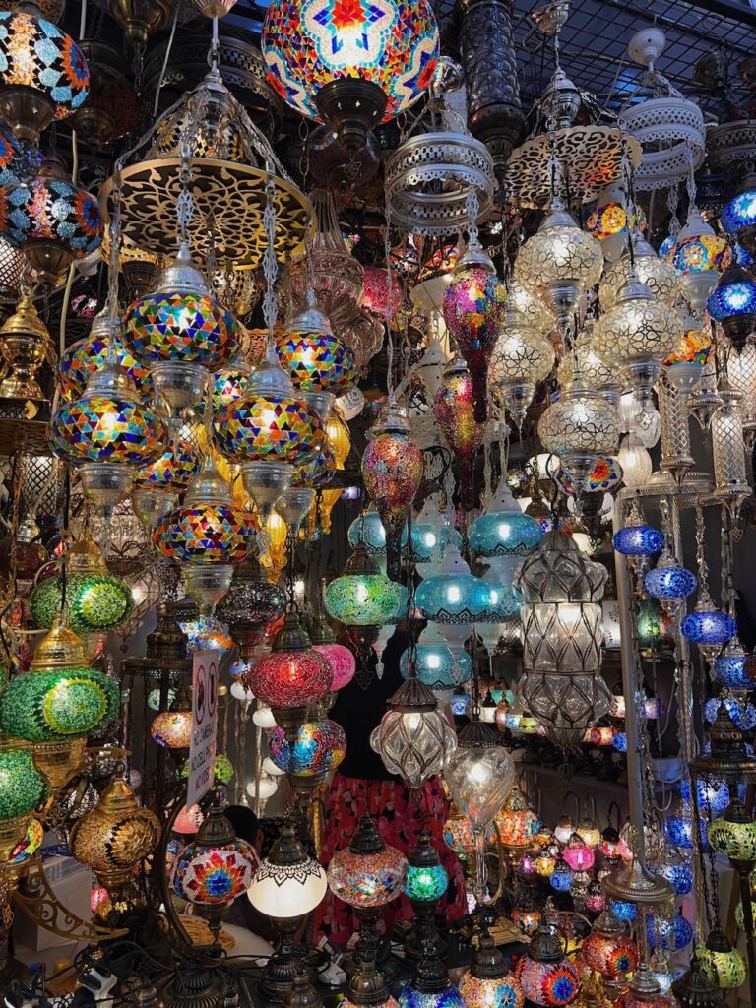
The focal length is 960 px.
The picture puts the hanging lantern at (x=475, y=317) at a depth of 1.81 metres.
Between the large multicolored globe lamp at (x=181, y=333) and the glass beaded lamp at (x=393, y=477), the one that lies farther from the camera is the glass beaded lamp.
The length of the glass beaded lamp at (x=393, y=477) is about 0.38 metres.
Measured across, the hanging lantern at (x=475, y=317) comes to 0.12 metres.
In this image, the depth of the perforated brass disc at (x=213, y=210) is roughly 1.60 metres.
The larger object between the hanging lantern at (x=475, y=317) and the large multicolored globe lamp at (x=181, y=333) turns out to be the hanging lantern.
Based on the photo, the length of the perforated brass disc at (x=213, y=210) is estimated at 0.36 metres.
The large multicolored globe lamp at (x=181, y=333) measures 0.17 metres across.
